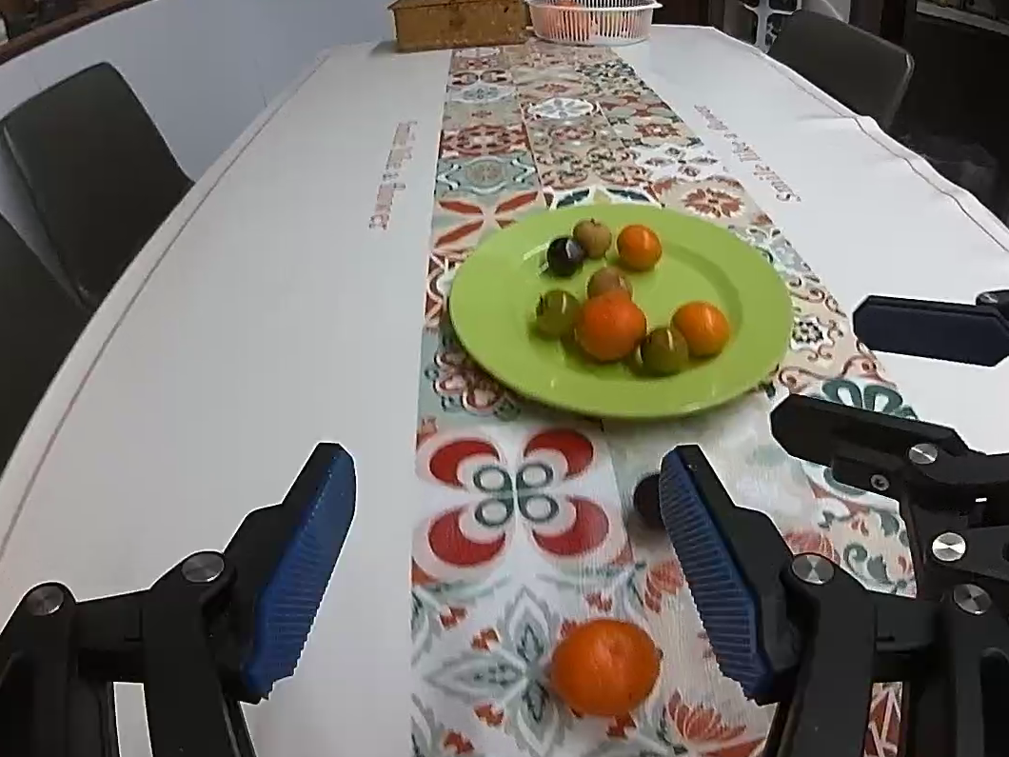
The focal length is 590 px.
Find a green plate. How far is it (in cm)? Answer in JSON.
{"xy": [501, 282], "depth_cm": 39.0}
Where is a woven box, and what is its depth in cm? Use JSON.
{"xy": [453, 20], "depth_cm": 101.9}
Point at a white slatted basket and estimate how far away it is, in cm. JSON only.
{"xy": [590, 15], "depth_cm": 96.7}
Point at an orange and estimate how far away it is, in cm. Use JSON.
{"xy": [606, 665], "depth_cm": 17.3}
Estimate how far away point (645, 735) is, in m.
0.173
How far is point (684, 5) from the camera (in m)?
2.276
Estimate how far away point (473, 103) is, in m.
0.754
